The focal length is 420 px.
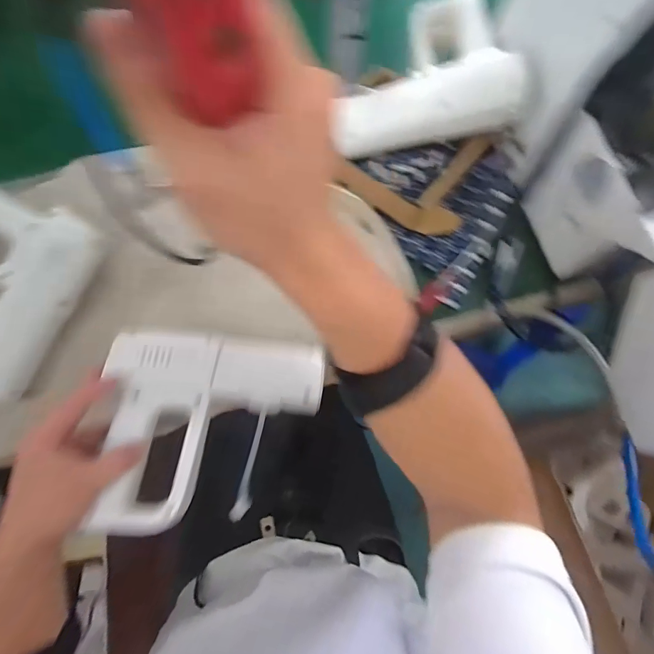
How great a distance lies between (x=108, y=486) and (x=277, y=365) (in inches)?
7.38

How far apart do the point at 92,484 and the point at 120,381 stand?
0.303 ft

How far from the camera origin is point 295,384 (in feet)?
1.453

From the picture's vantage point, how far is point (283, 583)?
1.562 feet

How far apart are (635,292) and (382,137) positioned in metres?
0.302

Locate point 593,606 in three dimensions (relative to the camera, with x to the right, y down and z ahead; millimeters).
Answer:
(323, 340, 505)

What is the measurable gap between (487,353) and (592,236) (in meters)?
0.733

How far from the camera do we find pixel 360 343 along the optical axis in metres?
0.227

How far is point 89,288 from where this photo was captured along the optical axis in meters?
0.490

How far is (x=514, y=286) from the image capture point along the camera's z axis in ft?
1.686

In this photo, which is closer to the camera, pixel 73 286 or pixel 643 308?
pixel 643 308

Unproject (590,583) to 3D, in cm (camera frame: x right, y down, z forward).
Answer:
(32.2, 31.3, 50.7)

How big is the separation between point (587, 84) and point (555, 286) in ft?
0.720

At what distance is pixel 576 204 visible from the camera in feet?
1.436

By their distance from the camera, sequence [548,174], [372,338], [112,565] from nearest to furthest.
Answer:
[372,338]
[548,174]
[112,565]

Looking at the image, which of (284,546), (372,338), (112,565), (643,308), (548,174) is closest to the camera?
(372,338)

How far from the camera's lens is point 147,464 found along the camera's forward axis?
0.409 metres

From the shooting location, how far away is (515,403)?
1128 millimetres

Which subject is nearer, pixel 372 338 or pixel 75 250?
pixel 372 338

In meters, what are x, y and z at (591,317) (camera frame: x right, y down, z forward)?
(0.339, -0.012, 0.532)

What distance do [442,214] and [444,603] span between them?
392mm

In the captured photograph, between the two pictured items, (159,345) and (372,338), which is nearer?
(372,338)

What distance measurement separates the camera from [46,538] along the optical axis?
334 mm
